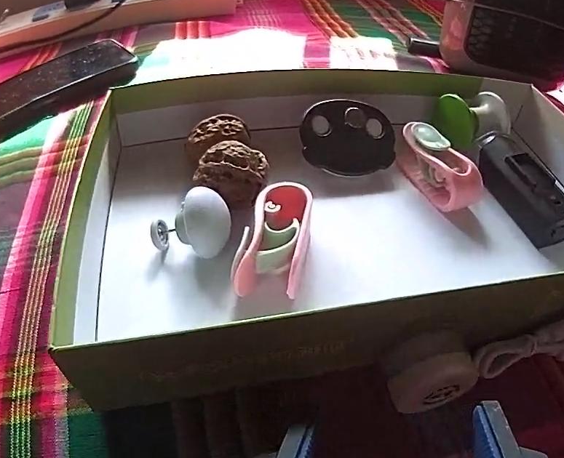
> Estimate depth: the point at (x=296, y=99). Give it in centimetres. Leave out the unit.
22.5
> Which is closer to the camera if you compare the point at (x=475, y=302) and the point at (x=440, y=81)?
point at (x=475, y=302)
> Depth reading at the point at (x=472, y=227)? Give it in centimetres. Leave out the unit.
18.7
> Distance of the point at (x=70, y=327) relative to the point at (x=372, y=323)? Give it in centimetres. Leave out the unit.
8.6
